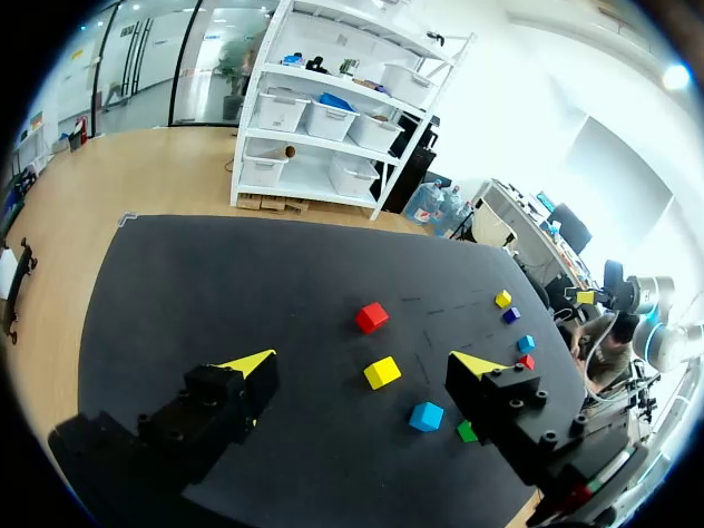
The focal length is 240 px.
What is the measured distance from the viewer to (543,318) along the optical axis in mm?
573

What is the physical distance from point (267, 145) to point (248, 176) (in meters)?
0.257

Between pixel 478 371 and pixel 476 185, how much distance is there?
3.023 metres

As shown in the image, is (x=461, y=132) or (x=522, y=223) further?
(x=522, y=223)

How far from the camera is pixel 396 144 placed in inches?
66.57

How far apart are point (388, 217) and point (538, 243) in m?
1.776

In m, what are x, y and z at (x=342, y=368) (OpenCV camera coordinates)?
(-0.013, 0.133, 0.279)

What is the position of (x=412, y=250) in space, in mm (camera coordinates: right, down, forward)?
(138, -32, 521)

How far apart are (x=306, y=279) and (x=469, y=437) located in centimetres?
34.8

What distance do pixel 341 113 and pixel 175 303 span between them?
1359mm

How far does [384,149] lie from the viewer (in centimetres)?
152.3

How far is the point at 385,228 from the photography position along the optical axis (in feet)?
6.324

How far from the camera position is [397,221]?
2.098 m

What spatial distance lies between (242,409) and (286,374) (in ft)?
0.663

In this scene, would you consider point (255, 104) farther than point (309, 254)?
Yes

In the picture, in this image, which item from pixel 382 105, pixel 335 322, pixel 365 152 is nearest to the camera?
pixel 335 322

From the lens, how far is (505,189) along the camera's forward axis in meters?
2.206

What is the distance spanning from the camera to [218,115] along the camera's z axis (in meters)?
2.231

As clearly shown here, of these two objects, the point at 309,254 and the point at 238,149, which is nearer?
the point at 309,254

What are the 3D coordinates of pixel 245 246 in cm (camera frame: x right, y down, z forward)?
(-17.2, -2.8, 35.1)

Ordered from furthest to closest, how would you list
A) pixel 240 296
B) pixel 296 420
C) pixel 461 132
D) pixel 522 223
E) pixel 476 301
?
pixel 522 223 > pixel 461 132 > pixel 476 301 > pixel 240 296 > pixel 296 420

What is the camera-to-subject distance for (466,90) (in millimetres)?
1634

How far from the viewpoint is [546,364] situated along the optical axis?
0.427m
